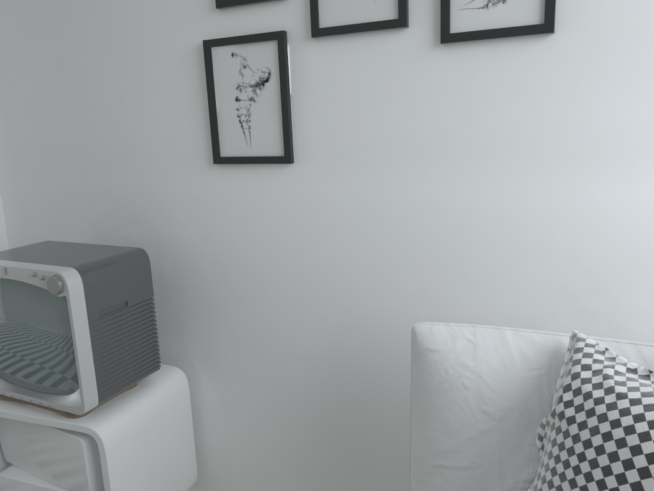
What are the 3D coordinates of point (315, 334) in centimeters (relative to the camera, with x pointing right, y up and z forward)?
(-3, -23, 147)

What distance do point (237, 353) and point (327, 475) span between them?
0.41 metres

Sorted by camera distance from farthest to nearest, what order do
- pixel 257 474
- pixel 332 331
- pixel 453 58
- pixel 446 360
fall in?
pixel 257 474 > pixel 332 331 > pixel 453 58 > pixel 446 360

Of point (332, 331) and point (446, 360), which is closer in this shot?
point (446, 360)

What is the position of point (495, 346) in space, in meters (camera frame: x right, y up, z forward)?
(0.30, -0.18, 1.02)

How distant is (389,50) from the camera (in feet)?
4.04

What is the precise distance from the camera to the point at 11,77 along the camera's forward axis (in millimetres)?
1758

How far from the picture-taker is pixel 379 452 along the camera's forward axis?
1457mm

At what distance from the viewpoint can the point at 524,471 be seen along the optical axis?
37.1 inches

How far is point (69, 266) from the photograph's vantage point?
1302 millimetres

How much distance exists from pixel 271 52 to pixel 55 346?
0.86 meters

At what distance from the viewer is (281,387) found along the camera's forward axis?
5.09 ft

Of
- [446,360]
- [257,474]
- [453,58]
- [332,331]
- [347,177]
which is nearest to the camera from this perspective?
[446,360]

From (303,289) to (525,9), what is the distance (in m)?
0.80

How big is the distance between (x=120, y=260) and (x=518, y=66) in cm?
101

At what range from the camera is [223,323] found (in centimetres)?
159

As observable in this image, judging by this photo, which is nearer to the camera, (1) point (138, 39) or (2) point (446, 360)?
(2) point (446, 360)

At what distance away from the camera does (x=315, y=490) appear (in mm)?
1574

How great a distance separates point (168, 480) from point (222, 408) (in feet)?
0.77

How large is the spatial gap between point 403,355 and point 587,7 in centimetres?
83

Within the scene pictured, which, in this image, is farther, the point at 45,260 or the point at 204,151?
the point at 204,151

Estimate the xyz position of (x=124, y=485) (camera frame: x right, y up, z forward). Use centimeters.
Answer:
(-50, -59, 139)

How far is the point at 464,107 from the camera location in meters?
1.19
